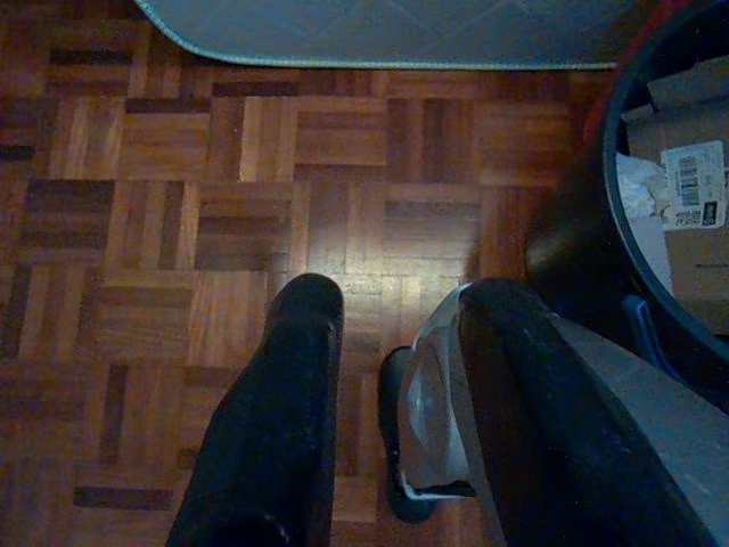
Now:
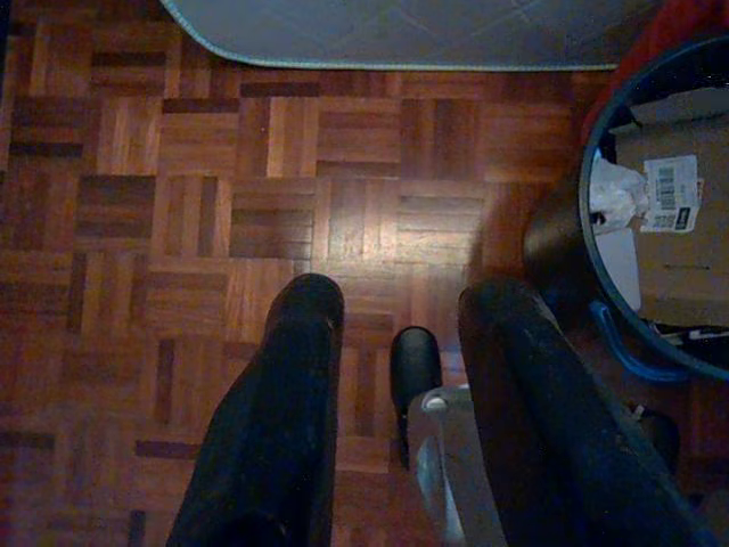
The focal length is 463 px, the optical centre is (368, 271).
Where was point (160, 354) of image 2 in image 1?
[110, 382]
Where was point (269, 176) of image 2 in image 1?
[242, 180]
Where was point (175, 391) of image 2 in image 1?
[127, 425]
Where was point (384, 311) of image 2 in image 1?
[370, 330]
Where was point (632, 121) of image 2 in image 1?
[648, 102]
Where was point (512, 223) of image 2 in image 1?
[510, 232]
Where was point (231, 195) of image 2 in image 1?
[199, 201]
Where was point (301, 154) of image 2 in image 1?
[278, 157]
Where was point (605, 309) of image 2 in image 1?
[642, 305]
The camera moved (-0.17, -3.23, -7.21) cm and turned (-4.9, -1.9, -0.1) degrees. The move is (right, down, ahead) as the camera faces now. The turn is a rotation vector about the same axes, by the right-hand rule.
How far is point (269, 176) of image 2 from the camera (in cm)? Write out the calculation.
Match in image 1: (242, 180)
Lens distortion: small
Without the rotation = (242, 180) rotated by (4.9, 1.9, 0.1) degrees = (256, 139)
Parallax in y = 139 - 176 = -37 px
Pixels from centre = 139 - 271 = -132 px
Depth = (focal length * move down - pixels from centre * move ahead) / parallax = (463 * (-3.23) - (-132) * (-7.21)) / (-37) = (-1495.49 - 951.72) / (-37) = -2447.21 / (-37) = 66.1 cm
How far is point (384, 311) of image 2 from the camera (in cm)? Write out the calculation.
Match in image 1: (370, 330)
Lens distortion: small
Without the rotation = (370, 330) rotated by (4.9, 1.9, 0.1) degrees = (385, 290)
Parallax in y = 290 - 311 = -21 px
Pixels from centre = 290 - 271 = 19 px
Depth = (focal length * move down - pixels from centre * move ahead) / parallax = (463 * (-3.23) - 19 * (-7.21)) / (-21) = (-1495.49 - (-136.99)) / (-21) = -1358.5 / (-21) = 64.7 cm
